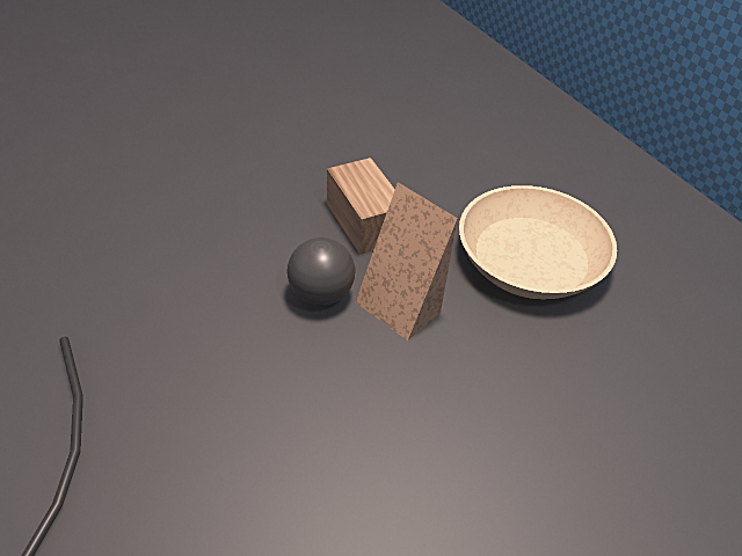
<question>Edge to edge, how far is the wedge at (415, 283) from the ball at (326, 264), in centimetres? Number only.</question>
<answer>0.5</answer>
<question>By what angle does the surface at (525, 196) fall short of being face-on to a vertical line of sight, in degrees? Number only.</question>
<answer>64</answer>
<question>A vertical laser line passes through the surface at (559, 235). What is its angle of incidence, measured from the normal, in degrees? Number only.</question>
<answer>1</answer>
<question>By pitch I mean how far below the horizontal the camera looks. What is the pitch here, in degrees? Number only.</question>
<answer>46</answer>
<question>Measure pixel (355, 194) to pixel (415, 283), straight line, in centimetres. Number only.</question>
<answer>8.3</answer>
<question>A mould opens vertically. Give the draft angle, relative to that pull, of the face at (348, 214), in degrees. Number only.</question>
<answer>0</answer>
